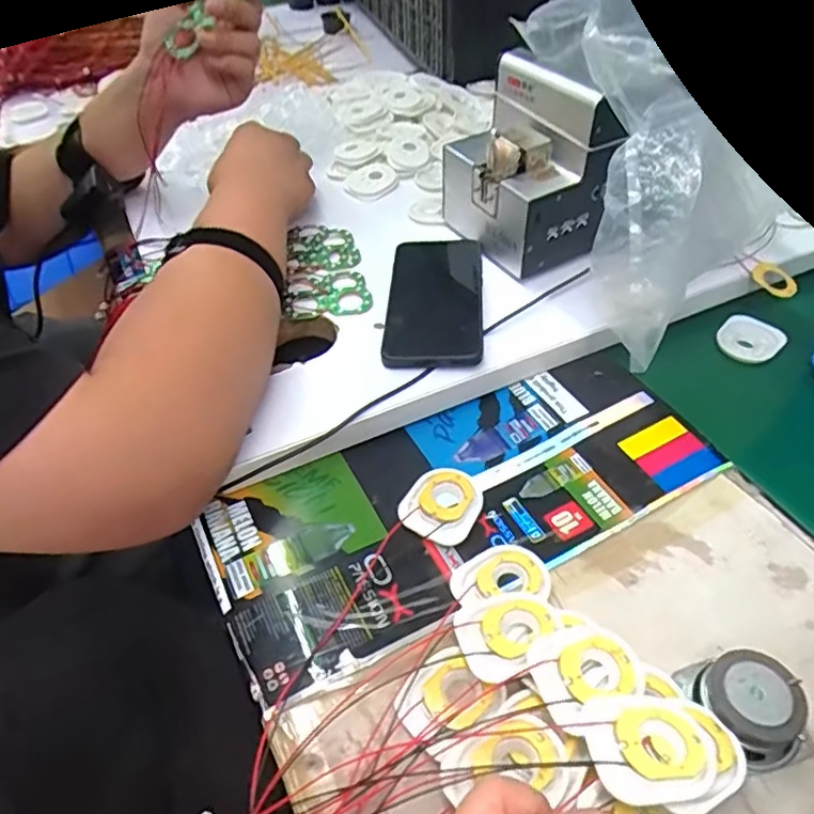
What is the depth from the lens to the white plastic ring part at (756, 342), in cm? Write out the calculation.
Edge pixels: (719, 327), (778, 353)
Real size parallel to the image plane: about 5.6 cm
Size in pixels = sqrt((778 - 719)^2 + (353 - 327)^2) = 64 px
Focal length: about 620 px
Distance = focal length * real size / size in pixels = 620 * 5.6 / 64 = 54.2 cm
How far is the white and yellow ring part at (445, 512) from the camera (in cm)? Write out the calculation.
Edge pixels: (462, 471), (423, 538)
Real size parallel to the image plane: about 5.3 cm
Size in pixels = sqrt((462 - 423)^2 + (538 - 471)^2) = 78 px
Distance = focal length * real size / size in pixels = 620 * 5.3 / 78 = 42.1 cm
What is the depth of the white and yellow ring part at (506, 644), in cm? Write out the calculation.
Edge pixels: (460, 650), (558, 611)
Real size parallel to the image plane: about 5.9 cm
Size in pixels = sqrt((558 - 460)^2 + (650 - 611)^2) = 105 px
Distance = focal length * real size / size in pixels = 620 * 5.9 / 105 = 34.8 cm
